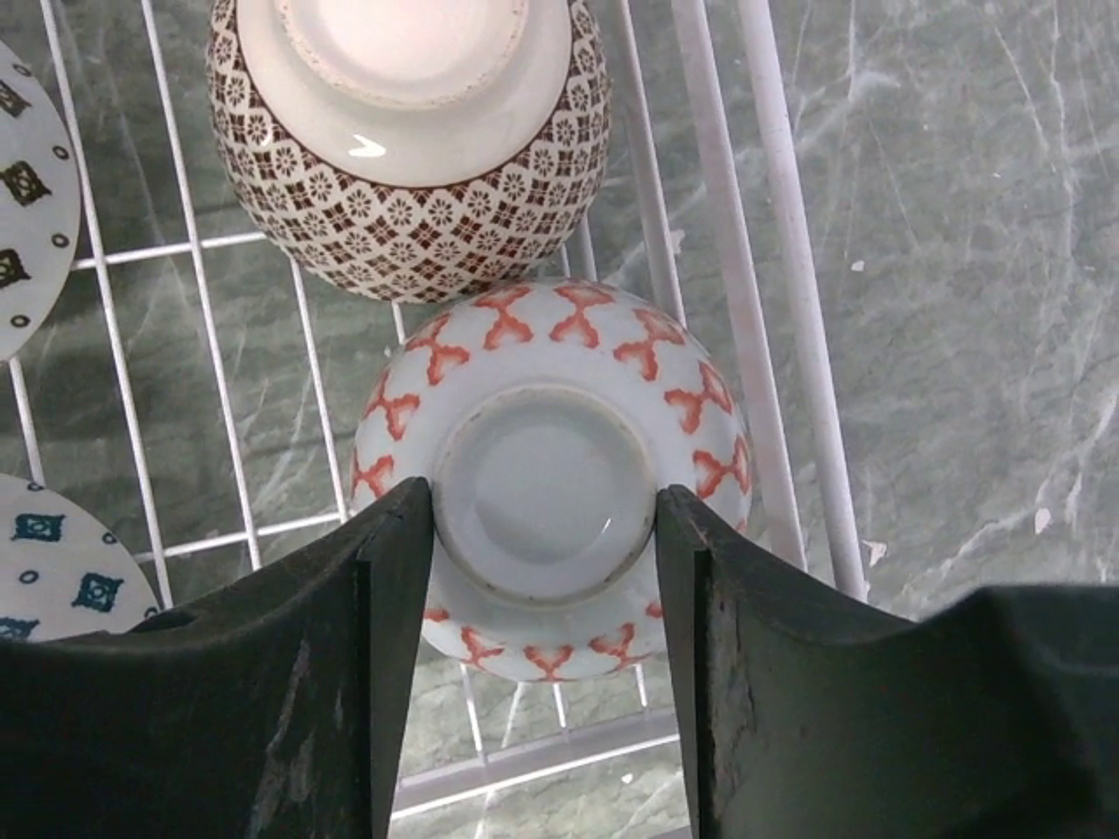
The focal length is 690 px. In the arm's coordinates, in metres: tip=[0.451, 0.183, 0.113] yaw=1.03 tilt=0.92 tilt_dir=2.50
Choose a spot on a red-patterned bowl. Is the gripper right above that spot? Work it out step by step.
Red-patterned bowl: at (549, 402)
Where the gripper would land: (558, 492)
Gap right in the picture ~ -0.003 m
Gap up in the picture ~ 0.019 m
Picture right, in the arm's axes = (cos(yaw), sin(yaw)) = (cos(1.03), sin(1.03)) = (0.515, 0.857)
Picture up, in the arm's axes = (-sin(yaw), cos(yaw)) = (-0.857, 0.515)
Move = gap right * picture right + gap up * picture up = -0.003 * (0.515, 0.857) + 0.019 * (-0.857, 0.515) = (-0.018, 0.007) m
Target = tip + move = (0.451, 0.183) + (-0.018, 0.007) = (0.433, 0.190) m
Distance to move = sqrt((-0.018)**2 + 0.007**2) = 0.019 m
Lined up (within 0.02 m)? 0.019 < 0.02, so yes
